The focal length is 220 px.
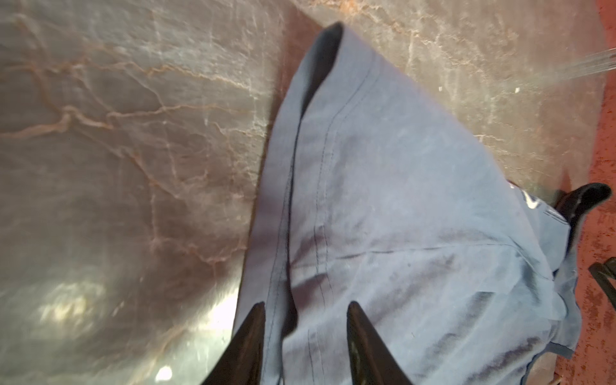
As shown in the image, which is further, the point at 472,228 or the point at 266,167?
the point at 472,228

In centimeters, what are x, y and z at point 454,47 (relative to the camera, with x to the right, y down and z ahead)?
(13.6, -12.3, 19.8)

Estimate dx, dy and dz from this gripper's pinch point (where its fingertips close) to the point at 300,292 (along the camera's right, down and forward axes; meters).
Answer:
(-0.003, 0.006, 0.035)

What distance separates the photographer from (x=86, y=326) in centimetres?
8.6

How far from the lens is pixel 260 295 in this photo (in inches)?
4.78

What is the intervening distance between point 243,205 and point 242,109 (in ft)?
0.151

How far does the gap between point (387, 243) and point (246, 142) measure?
10.8 centimetres

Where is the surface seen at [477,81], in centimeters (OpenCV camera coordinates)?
(17.7, -10.6, 22.3)

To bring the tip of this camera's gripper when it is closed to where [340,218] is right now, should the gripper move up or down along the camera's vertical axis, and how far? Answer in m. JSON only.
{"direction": "up", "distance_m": 0.035}

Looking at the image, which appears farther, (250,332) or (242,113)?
(242,113)

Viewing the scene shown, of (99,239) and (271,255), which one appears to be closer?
(99,239)

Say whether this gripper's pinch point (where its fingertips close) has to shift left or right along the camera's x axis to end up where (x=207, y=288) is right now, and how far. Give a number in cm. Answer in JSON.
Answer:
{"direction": "left", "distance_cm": 4.8}

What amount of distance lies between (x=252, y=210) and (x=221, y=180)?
0.022 m

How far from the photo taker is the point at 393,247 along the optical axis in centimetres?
15.0

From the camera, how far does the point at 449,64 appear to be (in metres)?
0.196

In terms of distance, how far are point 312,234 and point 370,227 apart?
0.039 metres

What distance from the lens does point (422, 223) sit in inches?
6.25

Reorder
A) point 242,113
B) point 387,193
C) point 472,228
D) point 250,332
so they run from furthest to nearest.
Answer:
1. point 472,228
2. point 387,193
3. point 242,113
4. point 250,332

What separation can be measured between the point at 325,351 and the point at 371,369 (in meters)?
0.089

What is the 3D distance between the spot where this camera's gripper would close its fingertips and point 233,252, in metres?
0.046

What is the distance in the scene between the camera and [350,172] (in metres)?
0.131

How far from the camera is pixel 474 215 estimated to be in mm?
184

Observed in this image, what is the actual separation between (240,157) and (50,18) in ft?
0.254

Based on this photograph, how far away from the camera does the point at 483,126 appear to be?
23.6 cm

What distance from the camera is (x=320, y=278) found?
0.434ft

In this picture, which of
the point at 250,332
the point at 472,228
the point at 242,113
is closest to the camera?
the point at 250,332

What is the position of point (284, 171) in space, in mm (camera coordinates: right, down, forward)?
(-12, -10, 122)
